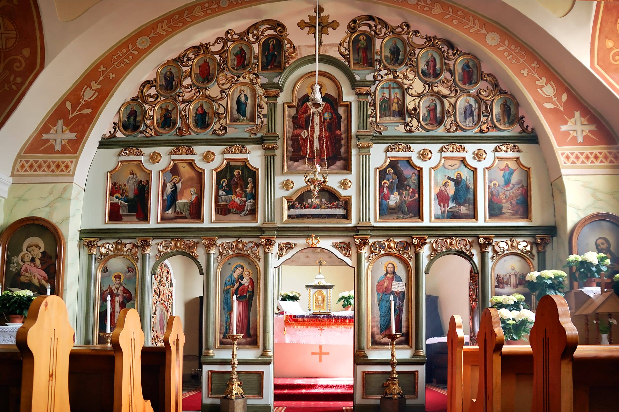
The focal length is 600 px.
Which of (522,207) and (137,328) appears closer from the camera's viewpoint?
(137,328)

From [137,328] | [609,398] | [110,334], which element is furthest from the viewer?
[110,334]

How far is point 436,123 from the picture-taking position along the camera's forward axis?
417 inches

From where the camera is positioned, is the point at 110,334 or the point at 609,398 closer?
the point at 609,398

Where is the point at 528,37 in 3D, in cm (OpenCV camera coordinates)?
(367, -282, 1007)

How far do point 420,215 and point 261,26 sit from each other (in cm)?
446

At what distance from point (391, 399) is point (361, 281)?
76.8 inches

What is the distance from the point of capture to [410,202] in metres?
10.4

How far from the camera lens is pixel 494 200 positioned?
33.9 feet

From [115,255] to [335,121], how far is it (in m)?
4.53

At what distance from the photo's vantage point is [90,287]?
10422 mm

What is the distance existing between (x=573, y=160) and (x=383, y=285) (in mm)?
3765

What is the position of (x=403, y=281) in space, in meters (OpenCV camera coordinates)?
(1.59, 1.29, 10.27)

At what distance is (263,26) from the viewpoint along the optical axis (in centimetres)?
1100

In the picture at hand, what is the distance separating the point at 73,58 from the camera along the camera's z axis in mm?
10320

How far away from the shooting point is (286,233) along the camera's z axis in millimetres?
10344

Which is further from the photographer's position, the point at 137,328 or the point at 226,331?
the point at 226,331

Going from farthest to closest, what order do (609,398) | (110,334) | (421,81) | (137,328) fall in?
(421,81) > (110,334) > (137,328) > (609,398)

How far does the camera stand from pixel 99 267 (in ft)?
34.6

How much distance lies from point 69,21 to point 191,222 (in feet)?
12.9

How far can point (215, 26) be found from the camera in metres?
10.8

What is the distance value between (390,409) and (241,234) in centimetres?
376

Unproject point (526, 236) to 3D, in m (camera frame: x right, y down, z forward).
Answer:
(3.68, 0.52, 10.20)
